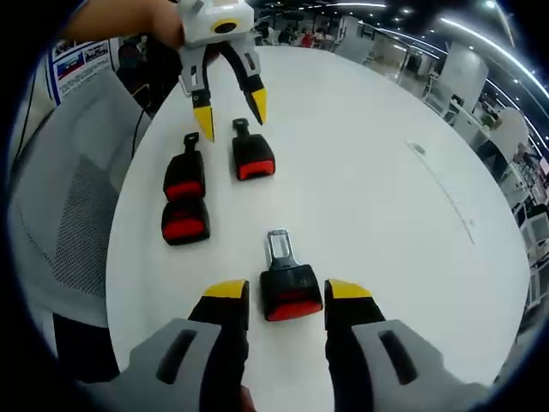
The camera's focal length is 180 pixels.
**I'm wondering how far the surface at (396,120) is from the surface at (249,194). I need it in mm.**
438 mm

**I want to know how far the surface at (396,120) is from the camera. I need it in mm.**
374 mm

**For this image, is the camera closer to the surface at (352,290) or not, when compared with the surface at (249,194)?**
Yep

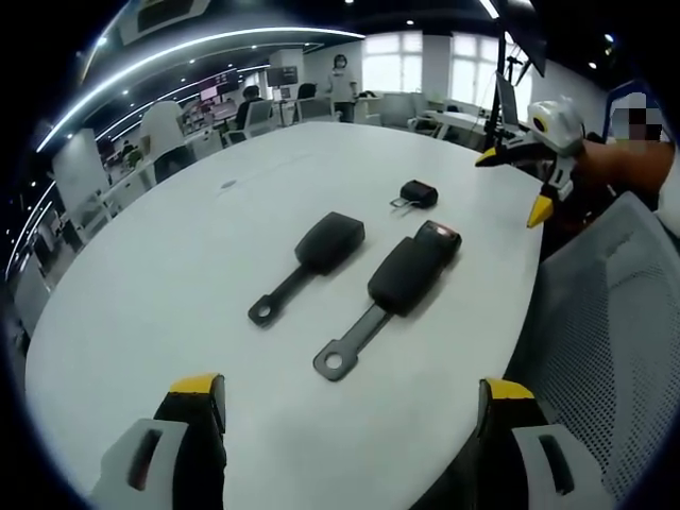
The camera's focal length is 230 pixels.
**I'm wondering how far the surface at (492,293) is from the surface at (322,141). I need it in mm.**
631 mm

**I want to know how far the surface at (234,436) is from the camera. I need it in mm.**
122 mm

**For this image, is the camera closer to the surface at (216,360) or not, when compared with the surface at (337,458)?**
Nope

